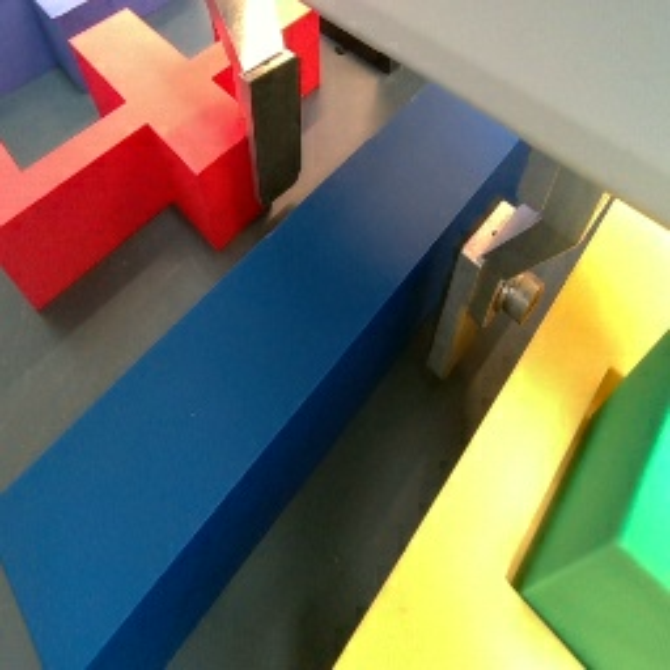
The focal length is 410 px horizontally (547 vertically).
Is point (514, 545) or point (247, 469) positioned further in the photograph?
point (247, 469)

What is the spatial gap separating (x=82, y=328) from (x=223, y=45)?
3.75 inches

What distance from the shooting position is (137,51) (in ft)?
0.563

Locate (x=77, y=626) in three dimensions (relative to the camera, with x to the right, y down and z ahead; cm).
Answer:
(-4.6, 4.0, 7.5)

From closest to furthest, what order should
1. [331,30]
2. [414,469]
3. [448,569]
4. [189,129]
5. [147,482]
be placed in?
[448,569] → [147,482] → [414,469] → [189,129] → [331,30]

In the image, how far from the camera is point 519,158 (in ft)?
0.492

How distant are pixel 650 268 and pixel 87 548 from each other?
0.413ft

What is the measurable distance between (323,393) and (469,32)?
0.064 metres

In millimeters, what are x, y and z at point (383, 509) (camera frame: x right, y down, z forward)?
(16, 37, 119)

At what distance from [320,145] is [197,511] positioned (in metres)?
0.144

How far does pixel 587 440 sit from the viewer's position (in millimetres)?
70

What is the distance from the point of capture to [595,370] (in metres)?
0.078

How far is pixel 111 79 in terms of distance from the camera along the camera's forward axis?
0.163 meters

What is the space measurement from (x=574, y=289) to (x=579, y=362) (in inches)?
0.55

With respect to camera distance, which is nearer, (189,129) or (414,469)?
(414,469)

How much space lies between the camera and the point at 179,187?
0.520ft

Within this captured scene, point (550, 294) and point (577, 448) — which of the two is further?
point (550, 294)

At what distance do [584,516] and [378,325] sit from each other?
6.4 centimetres

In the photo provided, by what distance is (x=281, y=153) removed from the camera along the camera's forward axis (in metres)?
0.164

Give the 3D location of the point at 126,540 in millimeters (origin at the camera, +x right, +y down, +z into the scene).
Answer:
(-40, 30, 81)

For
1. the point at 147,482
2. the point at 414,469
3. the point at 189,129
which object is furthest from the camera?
the point at 189,129

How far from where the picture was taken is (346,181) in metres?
0.125

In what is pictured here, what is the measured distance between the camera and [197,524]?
0.083m
